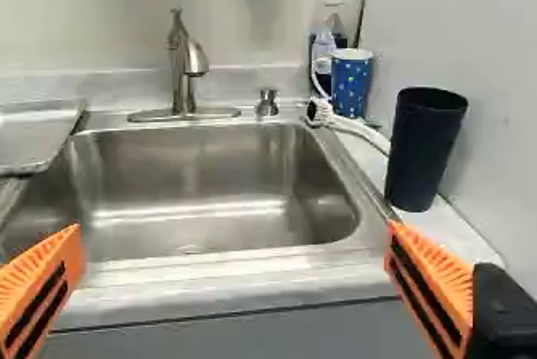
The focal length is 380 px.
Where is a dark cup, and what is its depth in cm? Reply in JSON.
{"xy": [428, 113], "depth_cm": 49.5}
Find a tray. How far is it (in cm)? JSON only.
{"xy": [7, 140], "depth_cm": 77.7}
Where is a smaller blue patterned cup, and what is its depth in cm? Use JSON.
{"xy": [352, 63], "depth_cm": 80.2}
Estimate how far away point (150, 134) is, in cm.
86.0
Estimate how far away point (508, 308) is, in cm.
11.8
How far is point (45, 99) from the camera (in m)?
0.932
